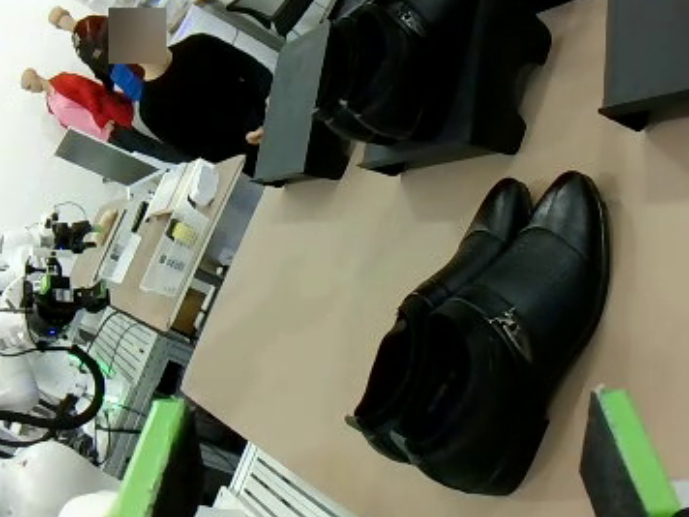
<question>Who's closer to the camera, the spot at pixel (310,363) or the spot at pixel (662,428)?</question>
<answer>the spot at pixel (662,428)</answer>
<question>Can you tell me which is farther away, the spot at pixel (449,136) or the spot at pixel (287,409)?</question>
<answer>the spot at pixel (287,409)</answer>
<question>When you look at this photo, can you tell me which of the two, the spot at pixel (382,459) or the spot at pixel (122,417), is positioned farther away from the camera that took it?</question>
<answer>the spot at pixel (122,417)</answer>
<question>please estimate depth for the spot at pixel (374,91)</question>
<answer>27.4in</answer>
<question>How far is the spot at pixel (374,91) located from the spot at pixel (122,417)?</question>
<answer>65.1in</answer>
